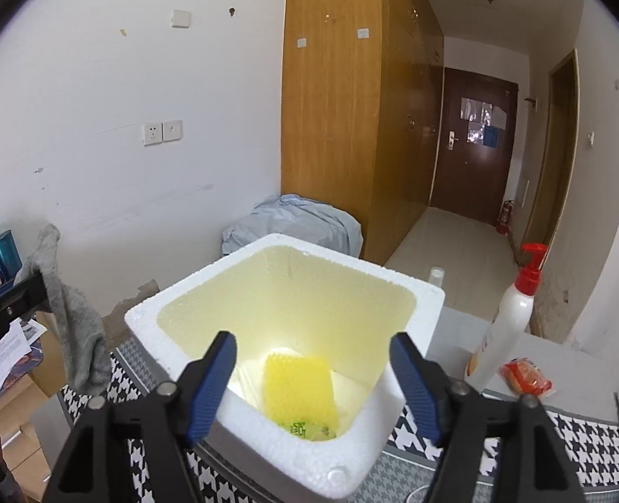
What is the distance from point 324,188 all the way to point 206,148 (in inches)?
26.66

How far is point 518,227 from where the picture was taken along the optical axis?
2.28 m

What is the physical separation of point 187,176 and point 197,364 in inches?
44.96

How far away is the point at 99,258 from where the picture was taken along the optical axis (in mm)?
781

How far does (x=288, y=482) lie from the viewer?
0.08 metres

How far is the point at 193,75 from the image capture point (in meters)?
0.87

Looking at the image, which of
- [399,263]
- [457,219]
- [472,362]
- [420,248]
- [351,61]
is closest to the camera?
[472,362]

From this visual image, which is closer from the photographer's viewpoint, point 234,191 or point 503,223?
point 234,191

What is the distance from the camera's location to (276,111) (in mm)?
1358

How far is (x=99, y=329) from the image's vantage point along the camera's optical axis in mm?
133

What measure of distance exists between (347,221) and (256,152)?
2.033 feet

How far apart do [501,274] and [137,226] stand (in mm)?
2647

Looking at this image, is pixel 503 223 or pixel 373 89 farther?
pixel 503 223

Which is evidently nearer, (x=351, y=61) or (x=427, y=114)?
(x=351, y=61)

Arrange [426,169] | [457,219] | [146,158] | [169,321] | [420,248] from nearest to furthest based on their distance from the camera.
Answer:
[169,321], [146,158], [420,248], [426,169], [457,219]

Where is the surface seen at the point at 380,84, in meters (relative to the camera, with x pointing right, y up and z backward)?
(0.331, 0.800, -1.050)

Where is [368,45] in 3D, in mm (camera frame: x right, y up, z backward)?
(283, 1013, -977)

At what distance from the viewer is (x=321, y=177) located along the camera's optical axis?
4.727 ft

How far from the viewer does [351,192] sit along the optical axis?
54.34 inches

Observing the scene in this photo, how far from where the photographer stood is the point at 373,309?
0.716 feet

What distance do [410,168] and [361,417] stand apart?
2137mm

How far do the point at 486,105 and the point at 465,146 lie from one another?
67.4 centimetres

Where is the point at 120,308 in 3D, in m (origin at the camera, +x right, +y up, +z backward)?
(-0.807, -0.228, -0.896)
